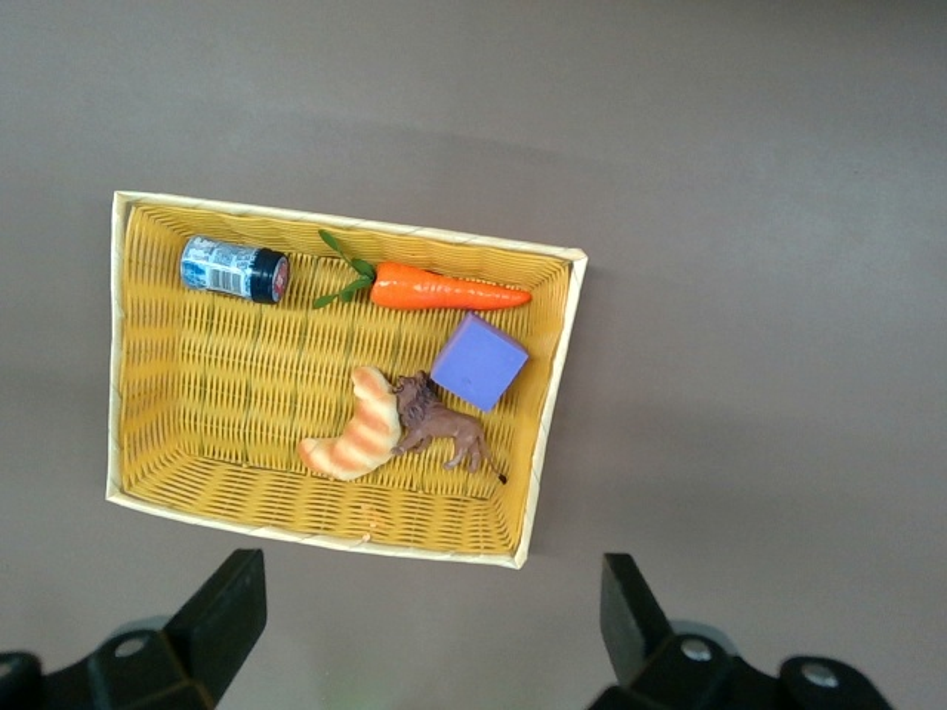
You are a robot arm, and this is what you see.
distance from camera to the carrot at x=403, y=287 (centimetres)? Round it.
Roughly 51 centimetres.
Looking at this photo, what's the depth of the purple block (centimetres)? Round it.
Roughly 49 centimetres.
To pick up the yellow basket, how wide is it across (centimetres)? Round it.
Roughly 38 centimetres.
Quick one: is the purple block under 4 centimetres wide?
No.
